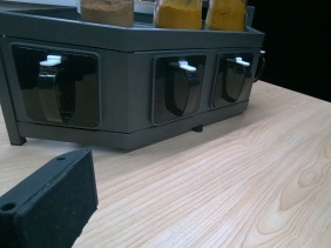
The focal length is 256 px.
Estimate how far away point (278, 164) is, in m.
0.369
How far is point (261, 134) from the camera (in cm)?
44.8
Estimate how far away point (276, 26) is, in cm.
109.9
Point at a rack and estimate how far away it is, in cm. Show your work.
Pixel: (135, 88)
Edges: (107, 147), (119, 27)
Apparent size = sqrt((119 - 107)^2 + (147 - 27)^2) = 121 px
True size ≈ 15.0 cm
Distance = focal length * true size / apparent size = 256 * 15.0 / 121 = 31.7 cm
